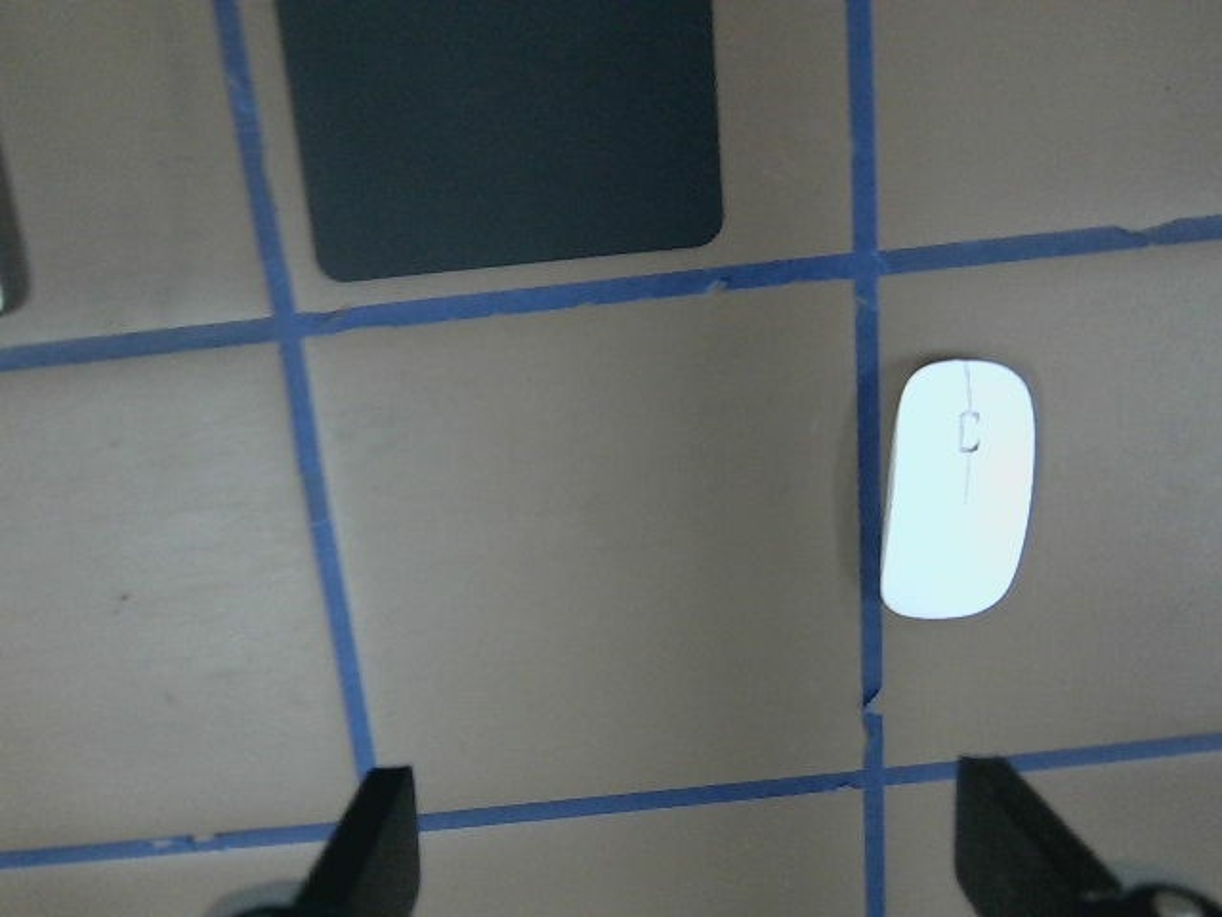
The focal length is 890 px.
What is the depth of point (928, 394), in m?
0.364
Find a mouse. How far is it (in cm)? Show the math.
Pixel: (961, 482)
Endpoints: (946, 617), (974, 359)
Apparent size = sqrt((974 - 946)^2 + (617 - 359)^2) = 260 px
Physical size ≈ 11.5 cm
Depth = focal length * physical size / apparent size = 890 * 11.5 / 260 = 39.4 cm
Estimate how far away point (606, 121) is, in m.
0.345
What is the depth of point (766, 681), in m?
0.410
